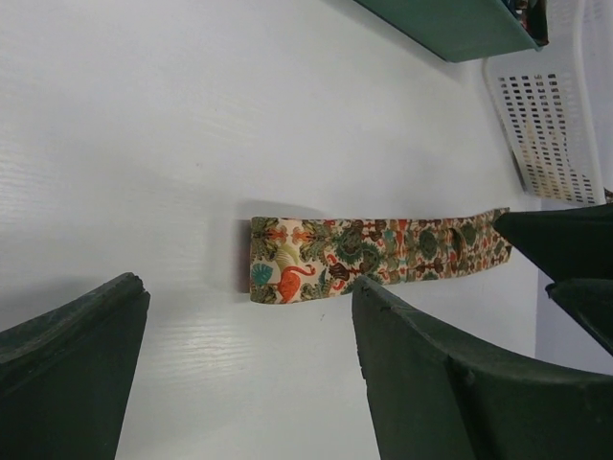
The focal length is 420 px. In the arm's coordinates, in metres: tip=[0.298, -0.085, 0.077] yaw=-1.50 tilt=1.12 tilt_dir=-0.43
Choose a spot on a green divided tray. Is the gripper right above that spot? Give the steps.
Green divided tray: at (467, 29)
Spot straight below the gripper: (149, 270)
Gap right in the picture ≈ 0.270 m
Gap up in the picture ≈ 0.198 m
Picture right, in the arm's axes = (cos(yaw), sin(yaw)) = (cos(-1.50), sin(-1.50)) = (0.071, -0.997)
Picture up, in the arm's axes = (-sin(yaw), cos(yaw)) = (0.997, 0.071)
Move = gap right * picture right + gap up * picture up = 0.270 * (0.071, -0.997) + 0.198 * (0.997, 0.071) = (0.217, -0.255) m
Goal = tip + move = (0.298, -0.085) + (0.217, -0.255) = (0.515, -0.340) m
Distance to move = sqrt(0.217^2 + (-0.255)^2) = 0.335 m
Lined up (within 0.02 m)? 0.335 >= 0.02, so no
